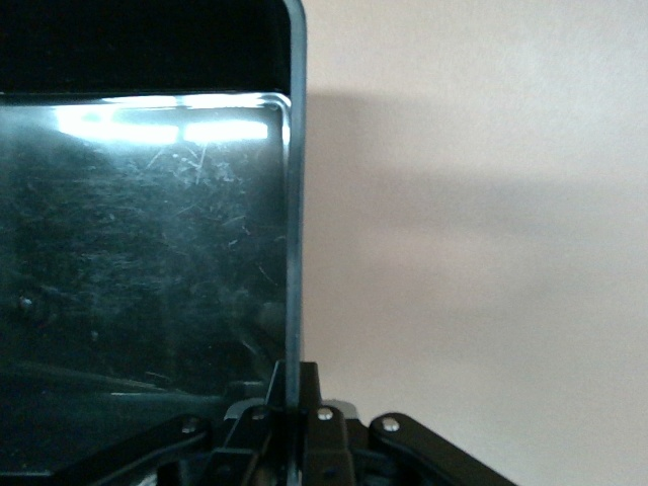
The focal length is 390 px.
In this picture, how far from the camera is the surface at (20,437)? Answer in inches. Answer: 10 inches
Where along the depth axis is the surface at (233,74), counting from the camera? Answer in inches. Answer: 7 inches
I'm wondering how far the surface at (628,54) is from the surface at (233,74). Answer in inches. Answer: 8 inches
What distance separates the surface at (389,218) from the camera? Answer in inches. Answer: 9 inches
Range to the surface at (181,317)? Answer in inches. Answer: 9 inches
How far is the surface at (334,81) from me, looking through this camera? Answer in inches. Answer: 8 inches
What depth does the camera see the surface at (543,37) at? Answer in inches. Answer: 8 inches
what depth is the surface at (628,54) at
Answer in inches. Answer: 8 inches
